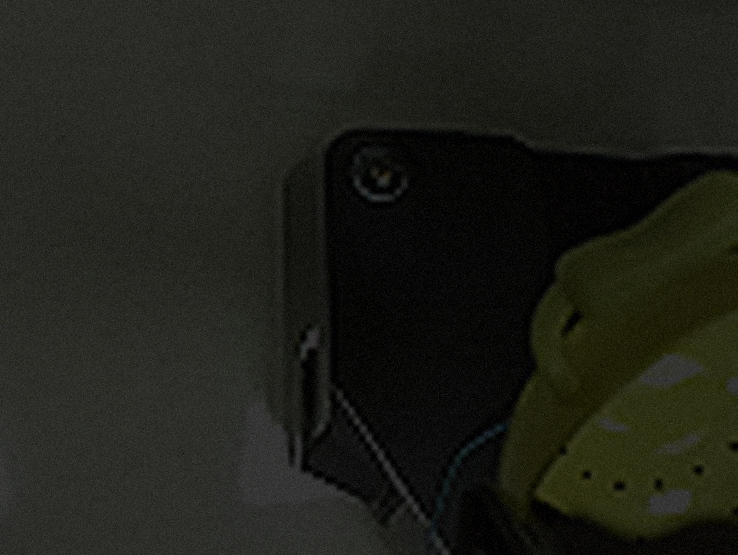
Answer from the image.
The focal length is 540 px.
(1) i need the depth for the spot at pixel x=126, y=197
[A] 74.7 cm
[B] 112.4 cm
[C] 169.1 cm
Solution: [A]
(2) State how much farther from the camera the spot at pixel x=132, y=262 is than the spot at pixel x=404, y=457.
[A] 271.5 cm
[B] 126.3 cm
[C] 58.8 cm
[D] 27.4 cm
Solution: [D]
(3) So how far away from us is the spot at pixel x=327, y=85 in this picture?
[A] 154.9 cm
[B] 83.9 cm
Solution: [B]
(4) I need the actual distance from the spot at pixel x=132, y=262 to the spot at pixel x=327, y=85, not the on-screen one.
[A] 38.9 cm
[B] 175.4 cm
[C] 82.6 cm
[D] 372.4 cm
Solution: [A]
